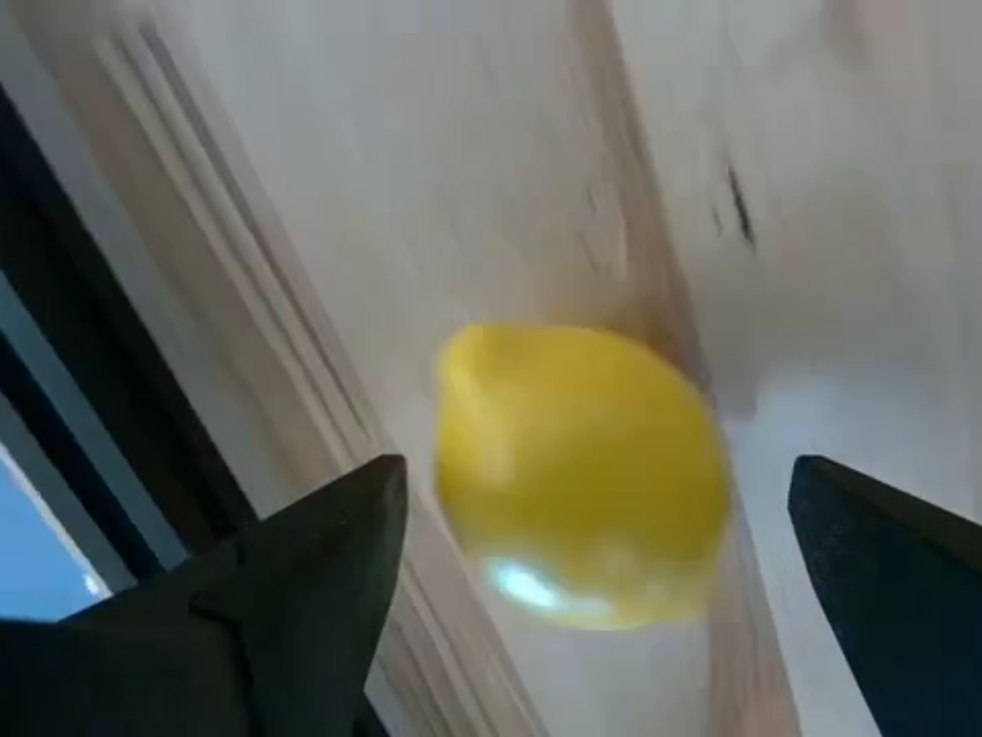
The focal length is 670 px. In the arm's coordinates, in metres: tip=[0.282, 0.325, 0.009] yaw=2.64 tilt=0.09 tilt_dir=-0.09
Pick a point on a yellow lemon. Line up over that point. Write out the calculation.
Yellow lemon: pixel (579, 471)
Going straight down, the gripper lands at: (615, 490)
Error right in the picture ≈ -0.005 m
Error up in the picture ≈ 0.009 m
Picture right, in the arm's axes = (cos(yaw), sin(yaw)) = (cos(2.64), sin(2.64)) = (-0.877, 0.481)
Picture up, in the arm's axes = (-sin(yaw), cos(yaw)) = (-0.481, -0.877)
Move = error right × picture right + error up × picture up = -0.005 × (-0.877, 0.481) + 0.009 × (-0.481, -0.877) = (0.000, -0.010) m
New position = tip + move = (0.282, 0.325) + (0.000, -0.010) = (0.282, 0.315) m
Length of the move = √(0.000² + (-0.010)²) = 0.010 m
Lined up already (within 0.02 m)? 0.010 < 0.02, so yes
